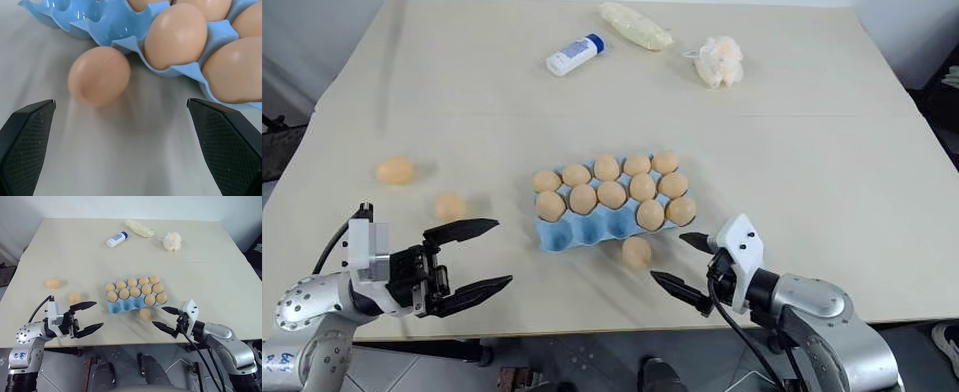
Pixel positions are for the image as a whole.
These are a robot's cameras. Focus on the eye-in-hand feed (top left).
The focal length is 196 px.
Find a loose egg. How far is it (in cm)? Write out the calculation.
Location: (100, 75)
Opposite edges: (76, 99), (122, 54)
Apparent span = √((122 - 76)² + (99 - 54)²) = 64 px
Physical span ≈ 4.9 cm
Distance from the camera = focal length × physical span / apparent span = 196 × 4.9 / 64 = 15.0 cm
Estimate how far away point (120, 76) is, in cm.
14.3
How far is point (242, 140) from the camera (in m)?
0.062
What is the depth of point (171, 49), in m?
0.127
